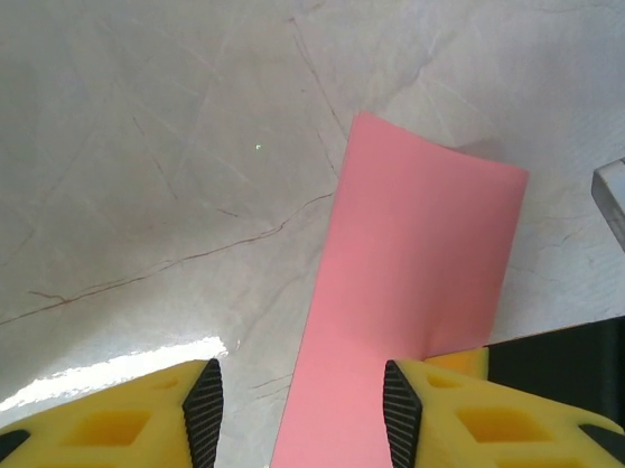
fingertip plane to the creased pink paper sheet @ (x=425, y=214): 8.8 cm
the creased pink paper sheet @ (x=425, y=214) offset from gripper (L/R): 4.9 cm right
